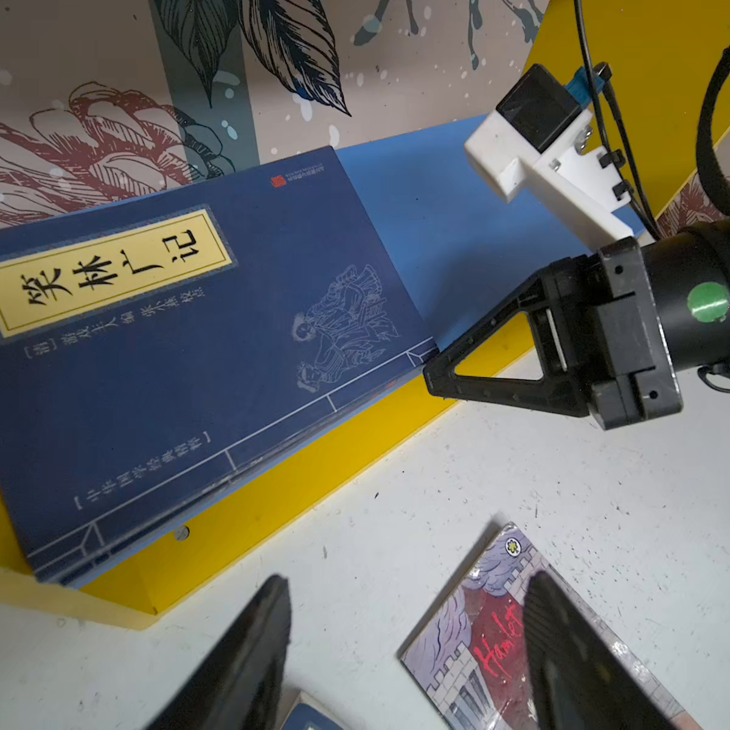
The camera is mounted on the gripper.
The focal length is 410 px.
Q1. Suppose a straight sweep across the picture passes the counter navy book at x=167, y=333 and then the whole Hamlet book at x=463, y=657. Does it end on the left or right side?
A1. right

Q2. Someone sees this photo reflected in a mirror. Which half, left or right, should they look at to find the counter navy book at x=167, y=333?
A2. right

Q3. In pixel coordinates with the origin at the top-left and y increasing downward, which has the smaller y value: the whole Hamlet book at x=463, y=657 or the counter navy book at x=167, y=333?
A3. the counter navy book

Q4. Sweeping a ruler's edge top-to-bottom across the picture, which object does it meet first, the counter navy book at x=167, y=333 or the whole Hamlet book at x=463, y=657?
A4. the counter navy book

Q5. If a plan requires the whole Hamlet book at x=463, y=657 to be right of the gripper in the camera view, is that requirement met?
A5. yes

